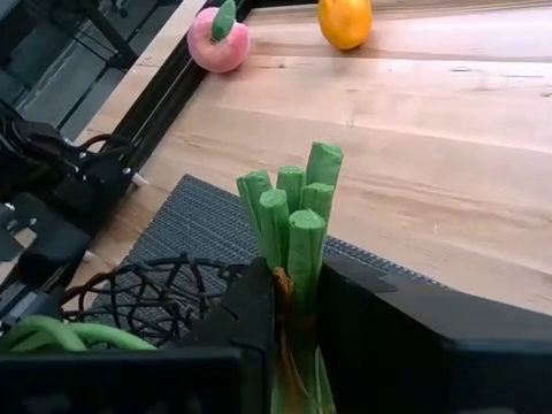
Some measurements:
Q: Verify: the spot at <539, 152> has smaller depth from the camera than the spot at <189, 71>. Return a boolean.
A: True
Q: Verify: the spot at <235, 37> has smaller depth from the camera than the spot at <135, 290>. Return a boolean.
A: False
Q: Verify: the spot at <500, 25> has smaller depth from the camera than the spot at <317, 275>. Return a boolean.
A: False
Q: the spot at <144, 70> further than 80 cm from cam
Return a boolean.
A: False
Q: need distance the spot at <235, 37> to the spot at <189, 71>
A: 9.0 cm
